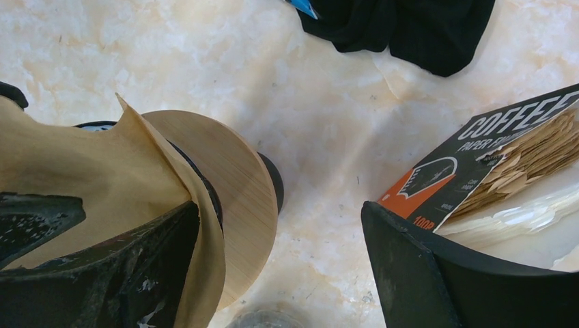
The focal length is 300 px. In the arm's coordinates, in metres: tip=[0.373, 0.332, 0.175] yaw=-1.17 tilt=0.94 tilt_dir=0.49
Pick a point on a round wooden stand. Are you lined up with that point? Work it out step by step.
Round wooden stand: at (230, 164)
Where the gripper would land if it went straight down: (302, 195)
Gap right in the picture ≈ -0.030 m
Gap up in the picture ≈ 0.022 m
Picture right, in the arm's axes = (cos(yaw), sin(yaw)) = (cos(-1.17), sin(-1.17)) = (0.390, -0.921)
Picture up, in the arm's axes = (-sin(yaw), cos(yaw)) = (0.921, 0.390)
Move = gap right × picture right + gap up × picture up = -0.030 × (0.390, -0.921) + 0.022 × (0.921, 0.390) = (0.009, 0.036) m
New position = tip + move = (0.373, 0.332) + (0.009, 0.036) = (0.382, 0.368) m
Distance to move = √(0.009² + 0.036²) = 0.037 m
Lined up (within 0.02 m)? 0.037 ≥ 0.02, so no
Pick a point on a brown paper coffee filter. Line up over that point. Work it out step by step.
Brown paper coffee filter: at (117, 167)
Where the gripper would land if it went straight down: (302, 195)
Gap right in the picture ≈ -0.072 m
Gap up in the picture ≈ 0.019 m
Picture right, in the arm's axes = (cos(yaw), sin(yaw)) = (cos(-1.17), sin(-1.17)) = (0.390, -0.921)
Picture up, in the arm's axes = (-sin(yaw), cos(yaw)) = (0.921, 0.390)
Move = gap right × picture right + gap up × picture up = -0.072 × (0.390, -0.921) + 0.019 × (0.921, 0.390) = (-0.011, 0.074) m
New position = tip + move = (0.373, 0.332) + (-0.011, 0.074) = (0.362, 0.406) m
Distance to move = √((-0.011)² + 0.074²) = 0.075 m
Lined up before the move (within 0.02 m)? 0.075 ≥ 0.02, so no
